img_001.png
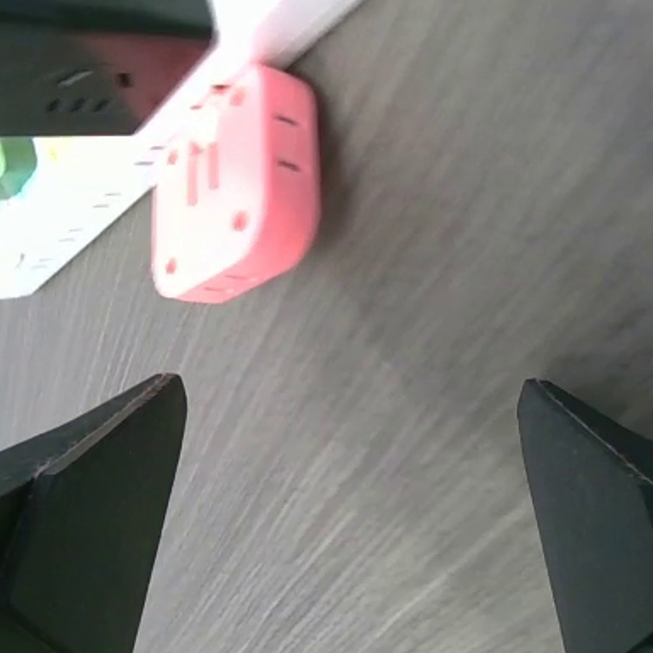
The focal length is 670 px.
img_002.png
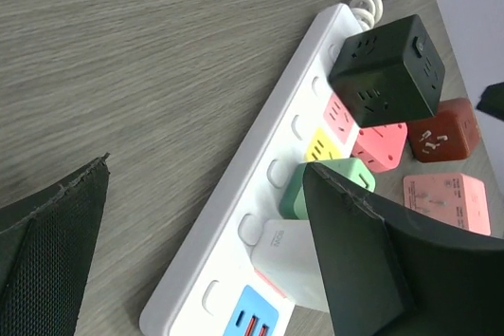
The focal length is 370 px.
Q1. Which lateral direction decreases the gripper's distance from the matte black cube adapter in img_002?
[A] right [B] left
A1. [A] right

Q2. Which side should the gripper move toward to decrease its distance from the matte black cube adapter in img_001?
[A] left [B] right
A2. [A] left

